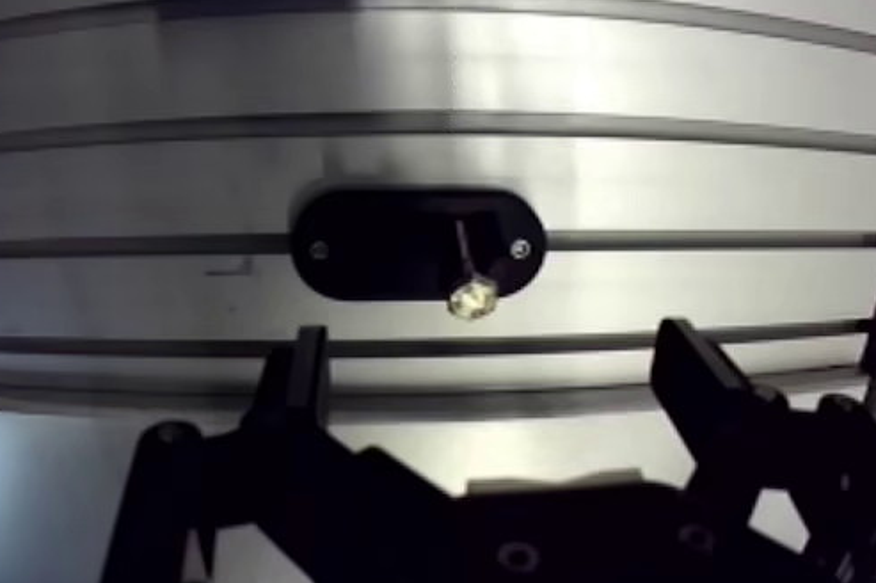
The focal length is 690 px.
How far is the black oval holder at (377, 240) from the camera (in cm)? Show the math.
True size ~ 10.4 cm
Opposite edges: (290, 244), (546, 244)
Size in pixels = 546 - 290 = 256 px
Distance from the camera = focal length * true size / size in pixels = 690 * 10.4 / 256 = 28.0 cm
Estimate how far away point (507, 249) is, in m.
0.274
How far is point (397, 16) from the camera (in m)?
0.251
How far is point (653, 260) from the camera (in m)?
0.288
